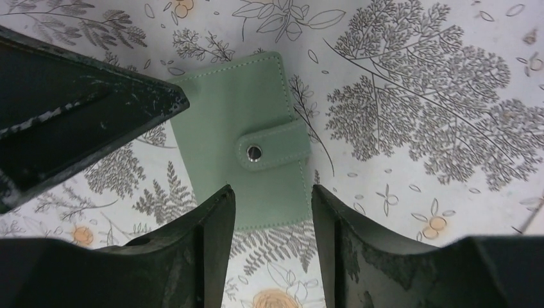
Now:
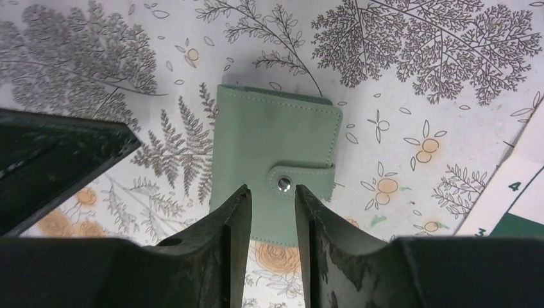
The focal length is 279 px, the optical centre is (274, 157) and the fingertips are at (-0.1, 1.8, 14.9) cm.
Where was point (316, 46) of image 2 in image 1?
[330, 118]
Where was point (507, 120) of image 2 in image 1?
[517, 207]
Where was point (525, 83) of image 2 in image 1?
[536, 174]
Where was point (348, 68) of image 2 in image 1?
[360, 142]
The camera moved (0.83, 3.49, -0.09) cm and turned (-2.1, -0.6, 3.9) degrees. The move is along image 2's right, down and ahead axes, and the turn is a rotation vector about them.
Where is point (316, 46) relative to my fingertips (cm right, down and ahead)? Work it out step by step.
Match in image 1: (330, 118)
Lens distortion: small
Corrected for the turn = (330, 118) rotated by (2.1, 0.6, -3.9) degrees = (330, 104)
Disparity in y = 104 - 46 = 58 px
Pixels from centre = 104 - 157 = -53 px
Depth = (focal length * move down - pixels from centre * move ahead) / disparity = (279 * 3.49 - (-53) * (-0.09)) / 58 = (973.71 - 4.77) / 58 = 968.94 / 58 = 16.7 cm
Right of the camera = (x - centre x) * depth / focal length = (316 - 274) * 16.7 / 279 = 2.5 cm
Down from the camera = (y - centre y) * depth / focal length = (46 - 157) * 16.7 / 279 = -6.6 cm
From the fingertips = (right, down, depth) - fingertips = (2.5, -6.6, 16.7) - (-0.1, 1.8, 14.9) = (2.6, -8.4, 1.8) cm
Would closing now pinch that exact spot? no
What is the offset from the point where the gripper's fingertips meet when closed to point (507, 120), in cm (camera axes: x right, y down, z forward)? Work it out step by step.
Match in image 1: (517, 207)
Lens distortion: small
Corrected for the turn = (517, 207) rotated by (2.1, 0.6, -3.9) degrees = (524, 180)
Disparity in y = 180 - 120 = 60 px
Pixels from centre = 180 - 157 = 23 px
Depth = (focal length * move down - pixels from centre * move ahead) / disparity = (279 * 3.49 - 23 * (-0.09)) / 60 = (973.71 - (-2.07)) / 60 = 975.78 / 60 = 16.3 cm
Right of the camera: about 13.8 cm
Down from the camera: about -2.2 cm
From the fingertips = (right, down, depth) - fingertips = (13.8, -2.2, 16.3) - (-0.1, 1.8, 14.9) = (13.9, -4.0, 1.4) cm
Would closing now pinch that exact spot? no
